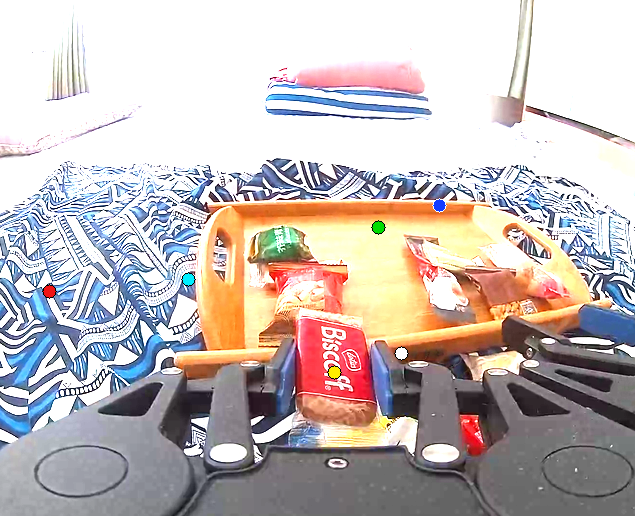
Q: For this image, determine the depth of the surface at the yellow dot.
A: around 13.5 cm
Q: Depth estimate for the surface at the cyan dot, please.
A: around 28.2 cm
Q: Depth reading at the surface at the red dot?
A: around 28.4 cm
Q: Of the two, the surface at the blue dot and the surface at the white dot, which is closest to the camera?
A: the surface at the white dot
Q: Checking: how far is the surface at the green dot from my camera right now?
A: around 41.9 cm
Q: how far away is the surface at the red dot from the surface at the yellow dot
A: around 30.9 cm
